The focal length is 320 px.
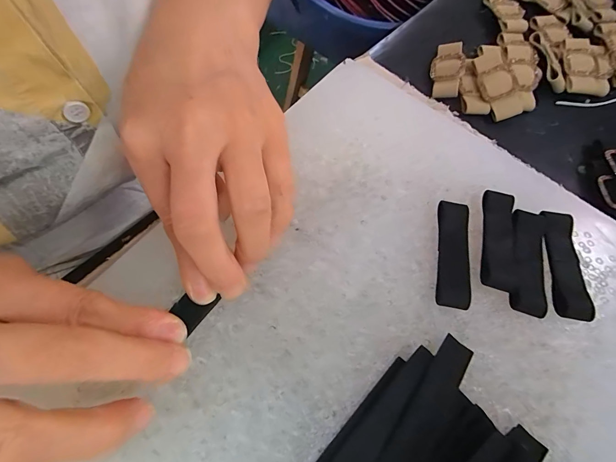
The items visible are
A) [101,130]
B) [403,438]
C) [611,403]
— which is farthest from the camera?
[101,130]

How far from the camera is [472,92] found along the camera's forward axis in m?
0.28

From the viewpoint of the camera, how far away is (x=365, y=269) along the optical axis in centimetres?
17.2

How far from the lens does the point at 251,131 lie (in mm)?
144

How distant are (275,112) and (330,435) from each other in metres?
0.15

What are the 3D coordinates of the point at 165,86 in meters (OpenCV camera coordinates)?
(-0.061, -0.062, 0.138)

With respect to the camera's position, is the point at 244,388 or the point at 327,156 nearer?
the point at 244,388

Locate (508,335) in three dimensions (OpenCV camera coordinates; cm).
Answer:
(10.2, 5.3, 16.4)

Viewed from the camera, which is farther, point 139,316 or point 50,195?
point 50,195

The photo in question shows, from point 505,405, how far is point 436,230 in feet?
0.30

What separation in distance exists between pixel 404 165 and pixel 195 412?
174mm

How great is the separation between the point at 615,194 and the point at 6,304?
0.36 m

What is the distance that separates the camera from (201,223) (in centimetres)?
12.7

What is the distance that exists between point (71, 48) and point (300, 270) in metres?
0.16

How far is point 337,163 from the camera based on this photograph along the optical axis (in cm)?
19.8

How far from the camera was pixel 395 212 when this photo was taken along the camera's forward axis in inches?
7.35

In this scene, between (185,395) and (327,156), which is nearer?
(185,395)

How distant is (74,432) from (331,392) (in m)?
0.10

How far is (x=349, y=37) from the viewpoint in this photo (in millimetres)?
423

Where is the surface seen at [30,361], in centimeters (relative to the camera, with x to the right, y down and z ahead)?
(-8.8, 4.2, 10.3)

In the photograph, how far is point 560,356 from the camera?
6.35 inches

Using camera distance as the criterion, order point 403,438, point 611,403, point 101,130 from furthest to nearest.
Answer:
point 101,130 → point 611,403 → point 403,438

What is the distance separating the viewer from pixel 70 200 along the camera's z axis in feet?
0.67
